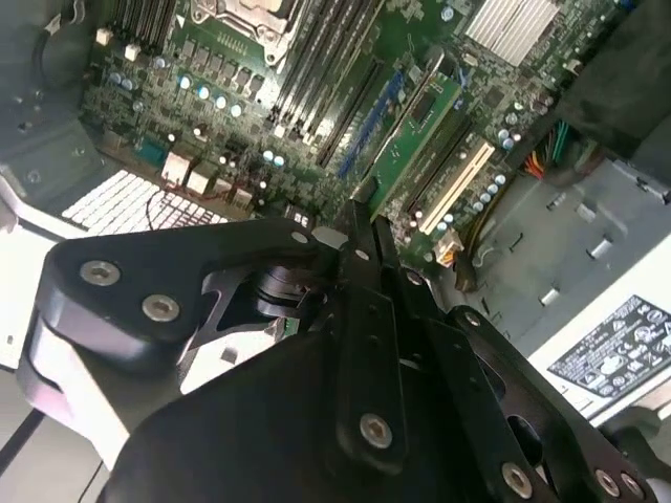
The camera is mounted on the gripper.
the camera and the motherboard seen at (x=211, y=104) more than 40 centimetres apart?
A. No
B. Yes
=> A.
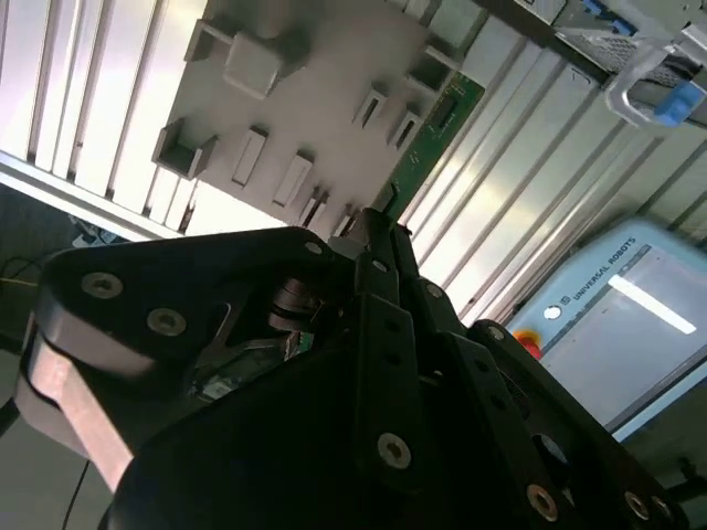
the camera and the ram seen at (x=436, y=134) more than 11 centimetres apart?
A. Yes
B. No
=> A.
